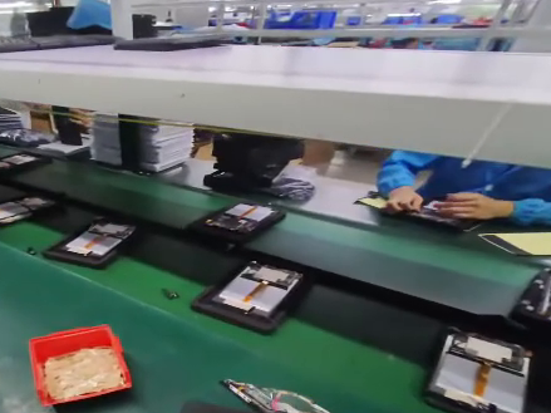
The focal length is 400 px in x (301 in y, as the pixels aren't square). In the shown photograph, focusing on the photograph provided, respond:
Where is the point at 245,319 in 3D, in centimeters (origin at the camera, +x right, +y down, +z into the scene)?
(-4.3, 25.5, 68.1)

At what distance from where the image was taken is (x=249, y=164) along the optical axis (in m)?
1.295

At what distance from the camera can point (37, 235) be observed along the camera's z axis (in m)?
0.890

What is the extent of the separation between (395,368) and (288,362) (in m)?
0.164

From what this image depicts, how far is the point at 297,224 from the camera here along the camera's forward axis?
113.2cm

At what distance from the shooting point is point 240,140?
1.269 metres

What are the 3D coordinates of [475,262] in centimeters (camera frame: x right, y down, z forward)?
(42.7, 18.0, 104.1)

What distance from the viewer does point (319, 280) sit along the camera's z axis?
86.2 centimetres

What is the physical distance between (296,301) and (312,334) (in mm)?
105

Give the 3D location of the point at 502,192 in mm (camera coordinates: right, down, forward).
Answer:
(620, -19, 1449)

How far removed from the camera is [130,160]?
57.39 inches

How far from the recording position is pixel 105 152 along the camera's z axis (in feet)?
4.949

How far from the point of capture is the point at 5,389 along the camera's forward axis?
1.399 ft

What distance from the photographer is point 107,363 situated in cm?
50.2
